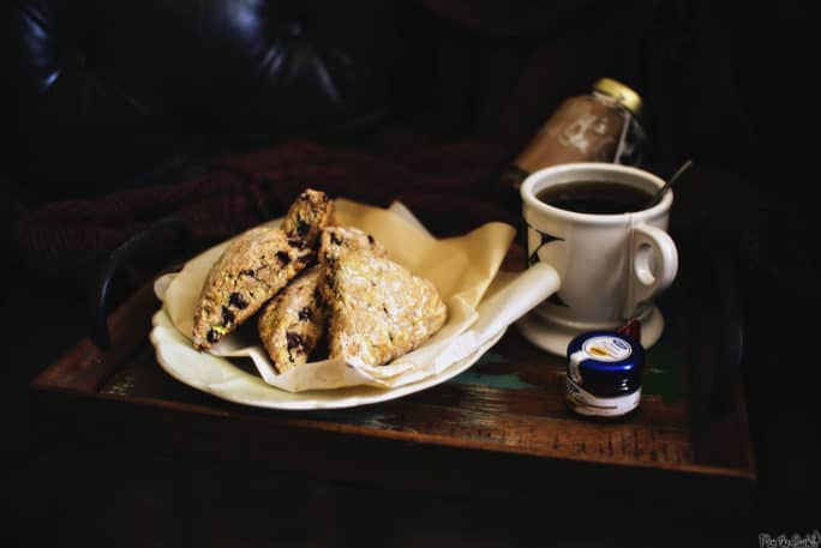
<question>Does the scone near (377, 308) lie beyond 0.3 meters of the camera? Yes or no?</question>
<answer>yes</answer>
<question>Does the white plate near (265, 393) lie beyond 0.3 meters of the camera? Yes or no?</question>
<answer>yes</answer>
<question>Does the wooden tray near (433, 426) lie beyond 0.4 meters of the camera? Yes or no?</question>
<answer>yes</answer>
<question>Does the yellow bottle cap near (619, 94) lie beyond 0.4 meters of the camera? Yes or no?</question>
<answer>yes</answer>
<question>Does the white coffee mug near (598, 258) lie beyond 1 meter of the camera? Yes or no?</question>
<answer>no</answer>
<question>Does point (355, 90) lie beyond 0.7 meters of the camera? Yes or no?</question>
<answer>yes</answer>
